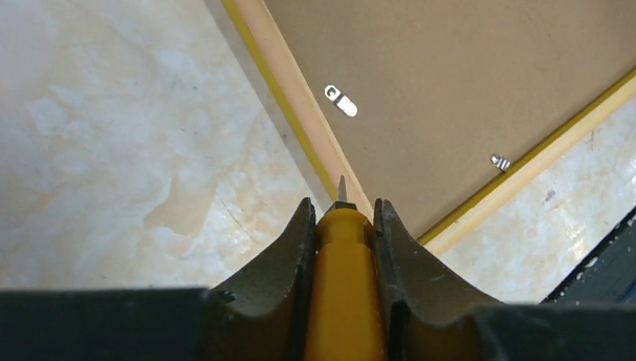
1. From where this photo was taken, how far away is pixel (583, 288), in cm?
39.2 cm.
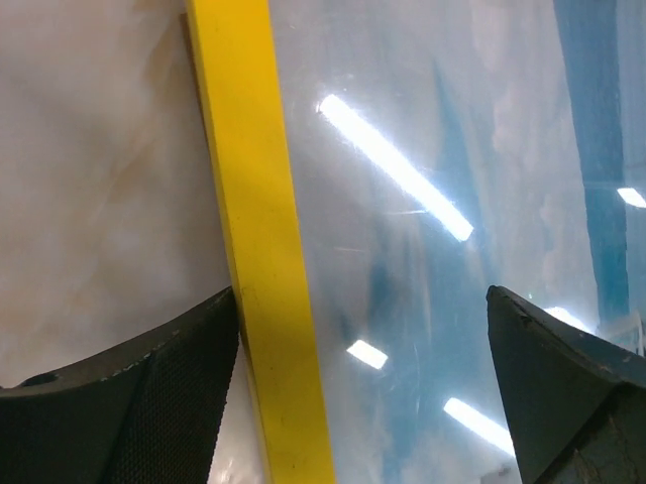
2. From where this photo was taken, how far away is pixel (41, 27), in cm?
13.0 cm.
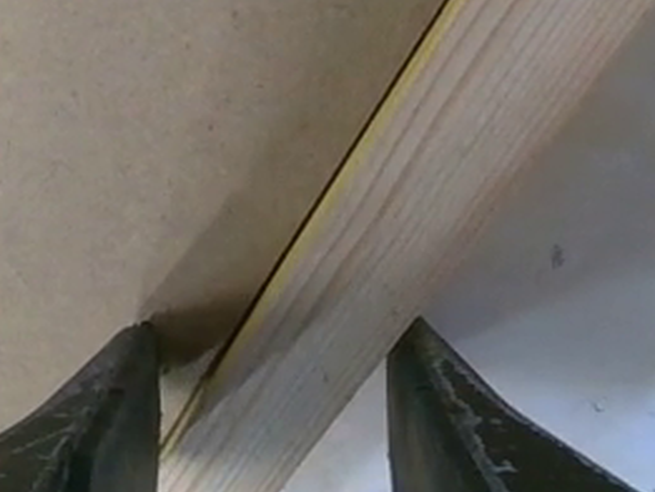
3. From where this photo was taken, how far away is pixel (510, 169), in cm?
11.1 cm.
